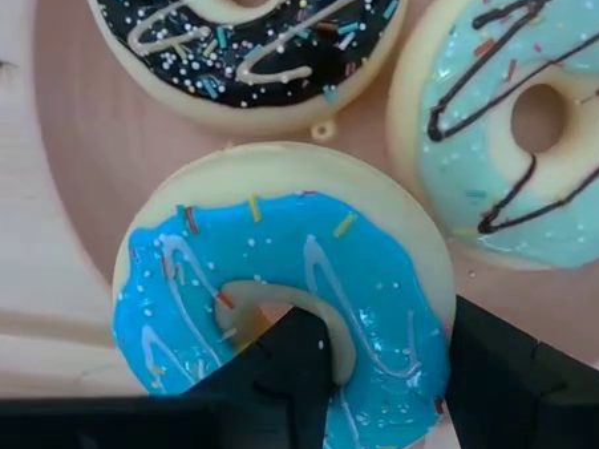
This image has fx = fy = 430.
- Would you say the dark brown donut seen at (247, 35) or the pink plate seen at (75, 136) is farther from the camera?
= pink plate
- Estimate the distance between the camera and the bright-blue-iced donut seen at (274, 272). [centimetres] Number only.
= 8.4
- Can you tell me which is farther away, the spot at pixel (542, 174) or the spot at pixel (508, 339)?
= spot at pixel (542, 174)
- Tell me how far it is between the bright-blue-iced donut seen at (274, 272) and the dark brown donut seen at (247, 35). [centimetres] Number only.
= 6.0
